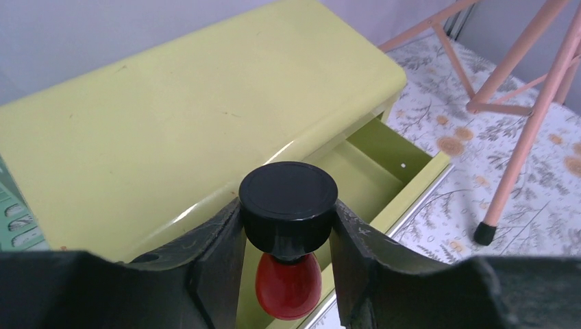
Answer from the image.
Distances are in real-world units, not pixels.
the spot at pixel (300, 90) distance from the spot at pixel (152, 199)	130 mm
the drawer chest seen at (192, 116) distance from the spot at pixel (323, 14)	164 mm
the spot at pixel (207, 57) distance from the spot at pixel (407, 135)	333 mm
the spot at pixel (263, 54) distance from the spot at pixel (57, 29)	214 mm
the drawer chest seen at (192, 116) or the spot at pixel (152, 199) farther away	the drawer chest seen at (192, 116)
depth of the spot at pixel (300, 90)	226 mm
